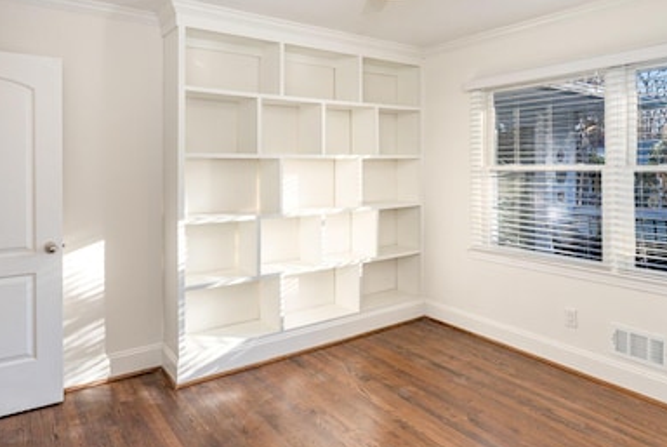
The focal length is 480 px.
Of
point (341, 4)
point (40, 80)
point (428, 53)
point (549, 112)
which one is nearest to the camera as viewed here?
point (40, 80)

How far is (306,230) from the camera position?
12.5 feet

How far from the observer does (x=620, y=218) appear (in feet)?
10.6

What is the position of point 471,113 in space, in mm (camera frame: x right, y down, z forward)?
(1095, -906, 3911)

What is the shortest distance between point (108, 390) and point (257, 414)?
3.26 feet

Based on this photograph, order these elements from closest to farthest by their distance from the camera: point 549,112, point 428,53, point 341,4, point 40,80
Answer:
point 40,80
point 341,4
point 549,112
point 428,53

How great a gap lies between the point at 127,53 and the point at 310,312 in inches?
94.5

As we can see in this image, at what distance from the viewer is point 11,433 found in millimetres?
2455

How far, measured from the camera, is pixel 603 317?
3.34 metres

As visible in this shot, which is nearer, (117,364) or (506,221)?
(117,364)

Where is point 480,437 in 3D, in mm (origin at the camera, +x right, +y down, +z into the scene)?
(728, 1069, 2653)

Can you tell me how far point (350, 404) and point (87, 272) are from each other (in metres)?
1.79

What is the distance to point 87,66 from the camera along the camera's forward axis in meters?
2.76

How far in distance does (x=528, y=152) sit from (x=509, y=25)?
0.94m

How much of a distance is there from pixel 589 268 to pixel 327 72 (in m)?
2.38

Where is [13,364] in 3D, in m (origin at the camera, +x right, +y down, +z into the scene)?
(-1.81, 0.78, 2.60)

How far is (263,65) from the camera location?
3.45 meters

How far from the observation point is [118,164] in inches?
116

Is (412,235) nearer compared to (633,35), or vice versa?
(633,35)

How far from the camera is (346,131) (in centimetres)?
408

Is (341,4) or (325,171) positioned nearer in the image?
(341,4)

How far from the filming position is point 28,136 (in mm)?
2504

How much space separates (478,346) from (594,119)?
183 cm
